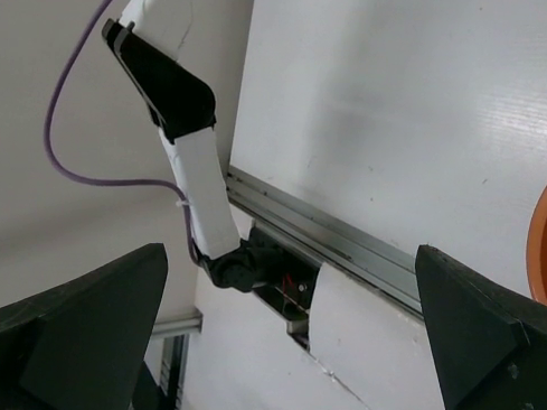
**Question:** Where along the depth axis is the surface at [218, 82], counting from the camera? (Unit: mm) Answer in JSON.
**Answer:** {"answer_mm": 890}

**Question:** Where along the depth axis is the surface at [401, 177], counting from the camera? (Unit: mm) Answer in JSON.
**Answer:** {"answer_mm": 524}

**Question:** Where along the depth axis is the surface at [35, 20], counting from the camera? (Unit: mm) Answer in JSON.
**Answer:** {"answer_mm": 715}

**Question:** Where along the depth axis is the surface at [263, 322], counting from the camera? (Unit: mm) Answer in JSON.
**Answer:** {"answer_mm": 791}

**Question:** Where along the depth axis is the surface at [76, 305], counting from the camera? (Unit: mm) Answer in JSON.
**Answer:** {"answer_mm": 95}

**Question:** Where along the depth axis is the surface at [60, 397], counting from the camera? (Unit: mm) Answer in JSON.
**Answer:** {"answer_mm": 90}

